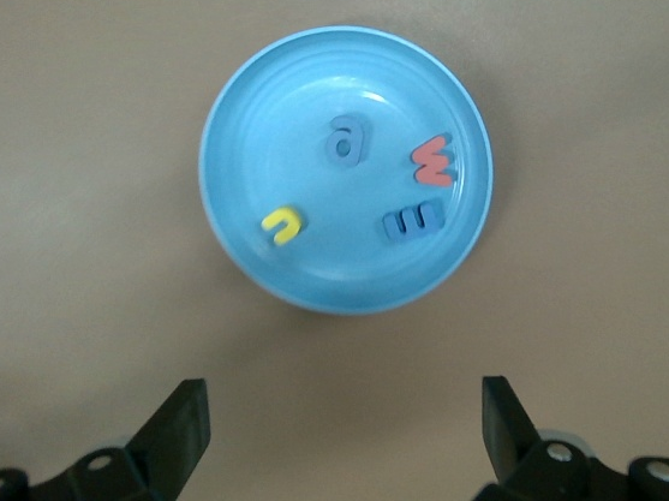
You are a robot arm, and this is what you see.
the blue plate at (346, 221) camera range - 34.1 centimeters
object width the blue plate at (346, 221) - 19.6 centimeters
